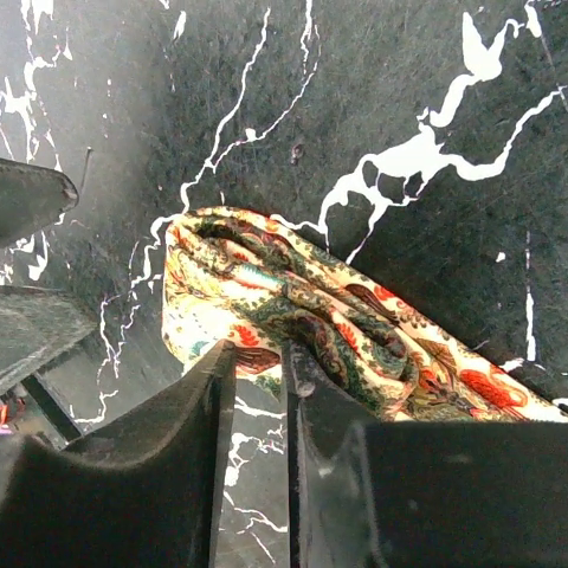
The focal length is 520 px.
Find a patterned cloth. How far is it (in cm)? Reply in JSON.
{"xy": [258, 290], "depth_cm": 13.9}
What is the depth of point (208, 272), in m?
0.142
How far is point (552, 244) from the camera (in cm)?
11.0
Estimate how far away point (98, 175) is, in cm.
19.4
